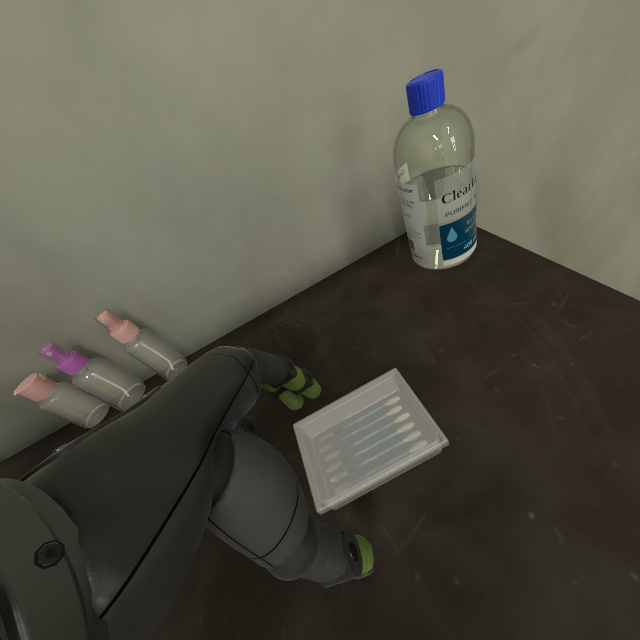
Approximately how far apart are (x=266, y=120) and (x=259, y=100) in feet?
0.050

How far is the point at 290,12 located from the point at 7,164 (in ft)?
0.839

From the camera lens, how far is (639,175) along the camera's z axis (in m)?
0.455

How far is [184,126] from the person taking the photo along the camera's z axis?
0.794 feet

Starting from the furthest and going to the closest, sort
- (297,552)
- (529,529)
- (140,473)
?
(529,529) > (297,552) > (140,473)

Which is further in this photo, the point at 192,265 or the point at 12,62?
the point at 192,265

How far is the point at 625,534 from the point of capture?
0.137m

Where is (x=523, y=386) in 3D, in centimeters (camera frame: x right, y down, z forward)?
(14.4, 4.7, 19.8)

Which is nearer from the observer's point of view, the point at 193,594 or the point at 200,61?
the point at 193,594

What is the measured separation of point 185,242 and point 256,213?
0.082 metres

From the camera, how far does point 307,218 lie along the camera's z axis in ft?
1.063

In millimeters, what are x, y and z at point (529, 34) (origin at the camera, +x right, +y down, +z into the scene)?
(213, -291, 284)

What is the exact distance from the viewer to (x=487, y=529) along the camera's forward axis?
6.19 inches

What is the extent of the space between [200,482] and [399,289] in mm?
275

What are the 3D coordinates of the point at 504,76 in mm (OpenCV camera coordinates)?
(199, -262, 300)

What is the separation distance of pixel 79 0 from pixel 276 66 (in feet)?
0.441

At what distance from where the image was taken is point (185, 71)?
0.223 meters

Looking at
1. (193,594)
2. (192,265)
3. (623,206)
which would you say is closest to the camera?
(193,594)

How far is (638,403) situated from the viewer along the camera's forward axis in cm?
16.8

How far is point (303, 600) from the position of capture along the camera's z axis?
168 millimetres

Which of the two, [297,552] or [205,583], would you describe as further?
[205,583]

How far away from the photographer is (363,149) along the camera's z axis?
0.299 meters

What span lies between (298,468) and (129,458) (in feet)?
0.592
